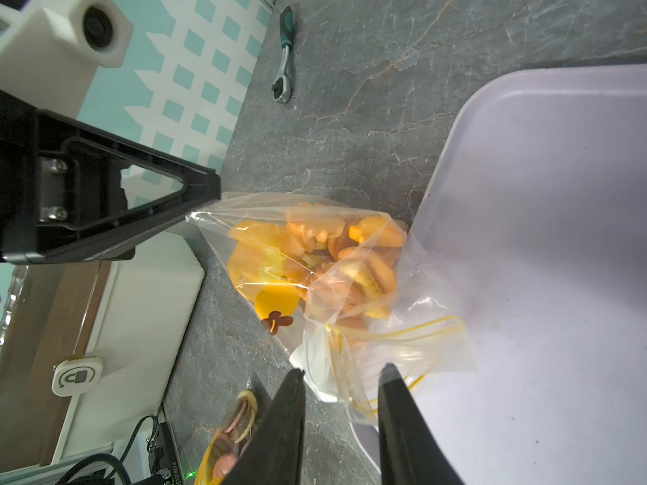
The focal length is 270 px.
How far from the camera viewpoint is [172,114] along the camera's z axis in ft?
1.70

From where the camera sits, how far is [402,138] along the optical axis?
242 millimetres

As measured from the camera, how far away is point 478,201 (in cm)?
18.5

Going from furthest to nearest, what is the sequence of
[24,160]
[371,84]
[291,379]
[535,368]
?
[371,84]
[535,368]
[24,160]
[291,379]

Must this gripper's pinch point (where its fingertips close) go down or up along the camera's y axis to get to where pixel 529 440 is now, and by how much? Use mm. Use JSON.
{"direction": "down", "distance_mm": 54}

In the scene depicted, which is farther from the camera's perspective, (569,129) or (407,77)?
(407,77)

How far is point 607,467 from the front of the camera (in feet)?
0.41

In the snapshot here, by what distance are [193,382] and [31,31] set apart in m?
0.44

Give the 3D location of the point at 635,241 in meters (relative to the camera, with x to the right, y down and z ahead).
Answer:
(0.158, 0.000, 0.128)

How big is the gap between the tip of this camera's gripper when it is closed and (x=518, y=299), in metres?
0.13

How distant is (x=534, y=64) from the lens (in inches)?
6.86

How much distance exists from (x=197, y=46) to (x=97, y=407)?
58.3 cm

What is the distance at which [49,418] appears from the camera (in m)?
0.40

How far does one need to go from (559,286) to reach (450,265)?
62 mm

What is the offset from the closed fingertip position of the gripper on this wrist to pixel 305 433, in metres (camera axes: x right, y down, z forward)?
(-0.022, 0.122, 0.170)

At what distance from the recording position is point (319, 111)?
33.6 centimetres

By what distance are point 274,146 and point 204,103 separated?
0.25 meters

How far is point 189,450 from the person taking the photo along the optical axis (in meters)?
0.42

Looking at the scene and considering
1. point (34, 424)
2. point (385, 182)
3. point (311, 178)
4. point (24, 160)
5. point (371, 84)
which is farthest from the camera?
point (34, 424)

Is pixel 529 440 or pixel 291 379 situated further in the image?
pixel 529 440

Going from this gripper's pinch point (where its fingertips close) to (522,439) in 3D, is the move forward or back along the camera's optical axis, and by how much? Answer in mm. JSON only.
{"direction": "forward", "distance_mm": 53}

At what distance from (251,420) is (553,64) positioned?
38.6 cm

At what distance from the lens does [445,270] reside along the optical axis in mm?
194

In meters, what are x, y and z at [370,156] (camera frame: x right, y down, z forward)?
(0.047, -0.081, 0.267)

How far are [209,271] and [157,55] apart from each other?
14.09 inches

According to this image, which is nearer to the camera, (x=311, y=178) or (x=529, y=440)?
(x=529, y=440)

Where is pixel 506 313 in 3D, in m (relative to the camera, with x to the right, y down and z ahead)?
(0.114, 0.041, 0.164)
